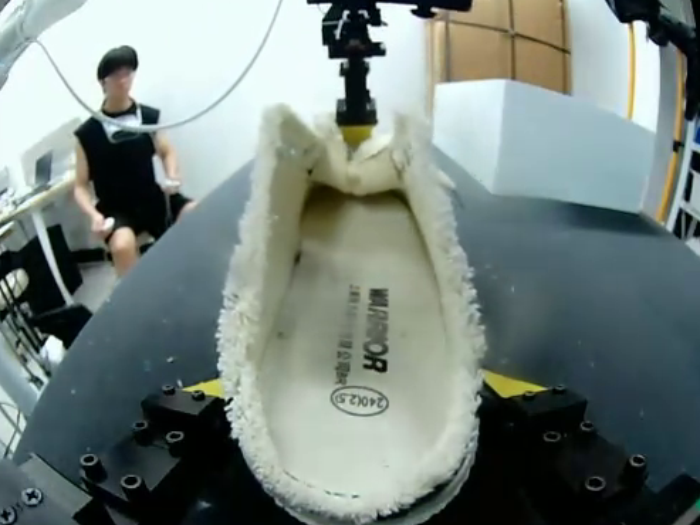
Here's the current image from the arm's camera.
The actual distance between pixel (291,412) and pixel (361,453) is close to 2.5 cm.
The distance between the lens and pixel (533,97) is 25.8 cm.
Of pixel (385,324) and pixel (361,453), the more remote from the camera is pixel (385,324).
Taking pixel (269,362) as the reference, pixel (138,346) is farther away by 3.4 cm.
